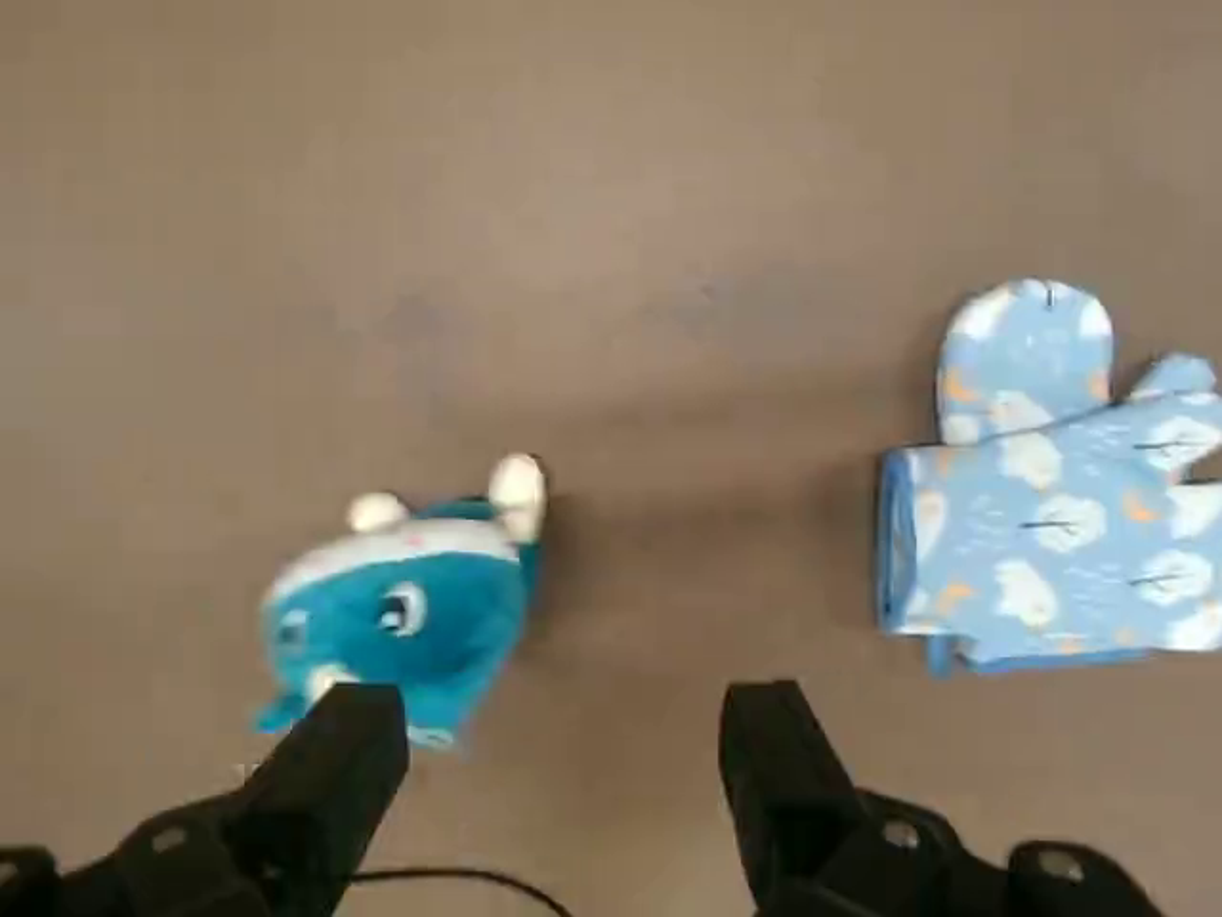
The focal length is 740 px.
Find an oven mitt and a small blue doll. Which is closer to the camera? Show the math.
Oven mitt: at (1045, 539), depth ≈ 46.8 cm
Small blue doll: at (409, 602), depth ≈ 35.3 cm
Depths: 35.3 < 46.8
Answer: small blue doll
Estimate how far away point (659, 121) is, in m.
0.461
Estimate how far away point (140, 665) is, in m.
0.561
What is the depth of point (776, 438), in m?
0.501
